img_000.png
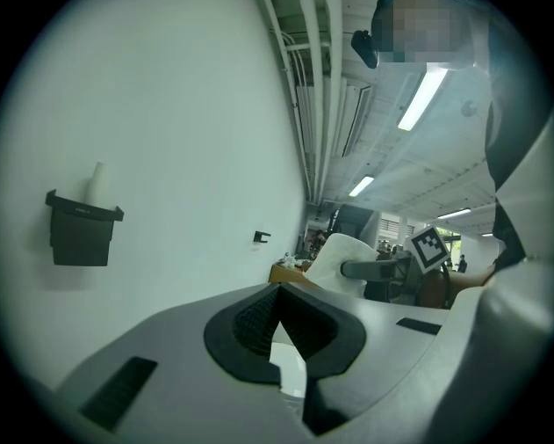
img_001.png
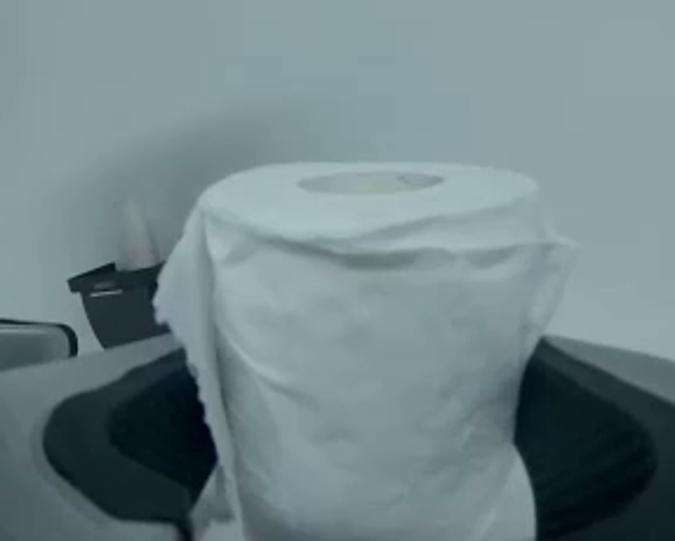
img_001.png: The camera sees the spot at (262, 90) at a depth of 43.0 cm.
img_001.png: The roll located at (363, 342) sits 6.4 cm from the camera.
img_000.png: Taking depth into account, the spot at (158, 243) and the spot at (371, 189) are 488.6 cm apart.
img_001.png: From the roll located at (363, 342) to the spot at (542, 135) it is 44.9 cm.
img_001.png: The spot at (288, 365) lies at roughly 6.8 cm from the camera.
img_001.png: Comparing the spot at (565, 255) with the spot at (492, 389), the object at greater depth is the spot at (565, 255).
